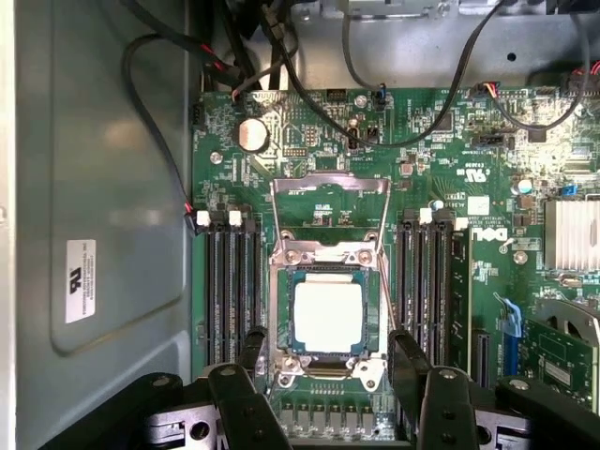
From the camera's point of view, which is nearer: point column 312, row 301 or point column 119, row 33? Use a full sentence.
Between point column 312, row 301 and point column 119, row 33, the one more in the foreground is point column 119, row 33.

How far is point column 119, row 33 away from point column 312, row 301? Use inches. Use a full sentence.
Between point column 119, row 33 and point column 312, row 301, the distance is 6.9 in.

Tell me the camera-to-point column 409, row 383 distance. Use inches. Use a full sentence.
The estimated depth of point column 409, row 383 from the camera is 4.5 in.

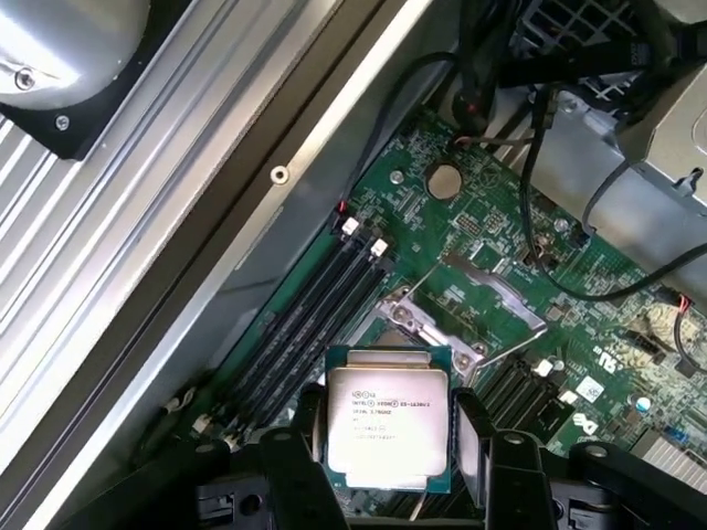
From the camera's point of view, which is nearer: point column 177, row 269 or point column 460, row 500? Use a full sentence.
Between point column 177, row 269 and point column 460, row 500, the one more in the foreground is point column 177, row 269.

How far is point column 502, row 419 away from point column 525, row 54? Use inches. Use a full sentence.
Between point column 502, row 419 and point column 525, row 54, the distance is 8.6 in.

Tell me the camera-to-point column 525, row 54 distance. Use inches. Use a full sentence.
The estimated depth of point column 525, row 54 from the camera is 10.2 in.

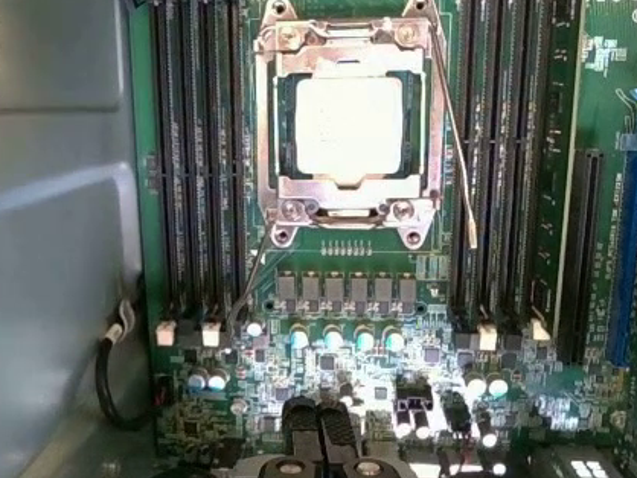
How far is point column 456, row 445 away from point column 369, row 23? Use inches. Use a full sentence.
Between point column 456, row 445 and point column 369, row 23, the distance is 7.4 in.

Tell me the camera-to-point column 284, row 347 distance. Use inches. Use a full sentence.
The estimated depth of point column 284, row 347 from the camera is 10.8 in.

